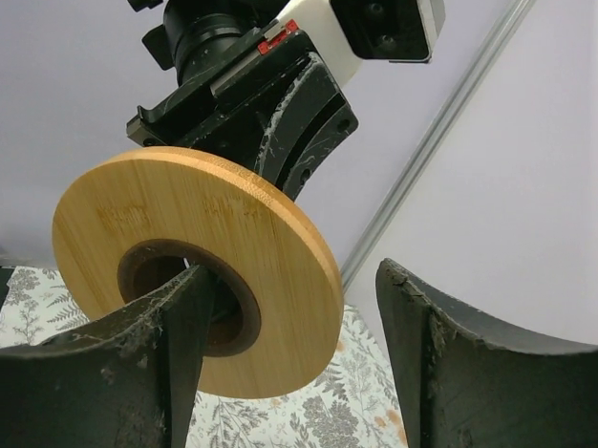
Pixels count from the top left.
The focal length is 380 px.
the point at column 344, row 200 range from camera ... 83.7 centimeters
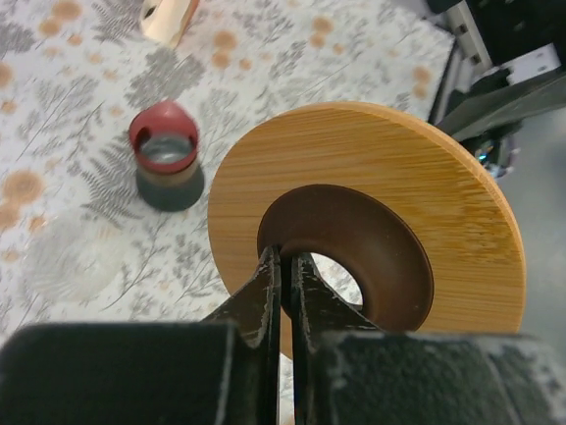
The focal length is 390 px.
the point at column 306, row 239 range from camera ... 13.5 centimeters
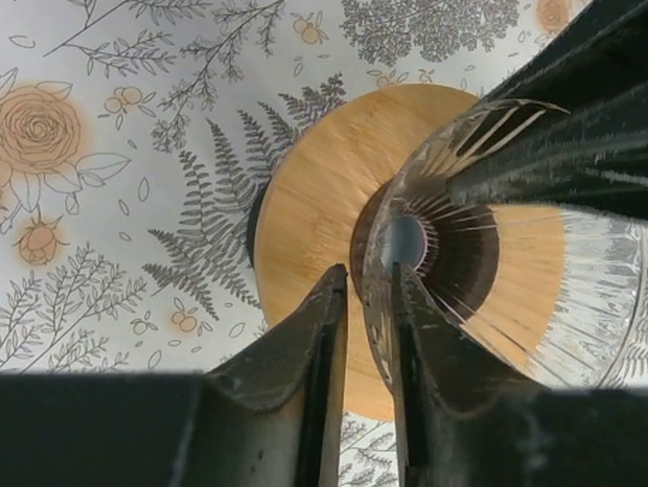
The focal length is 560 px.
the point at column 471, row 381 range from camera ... 7.5 centimeters
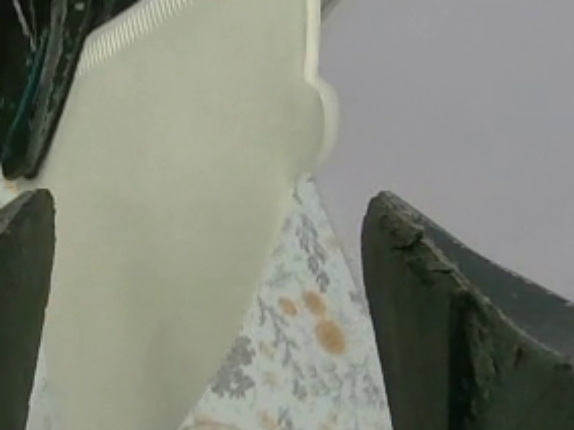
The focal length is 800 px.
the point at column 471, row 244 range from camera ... 80.8 centimeters
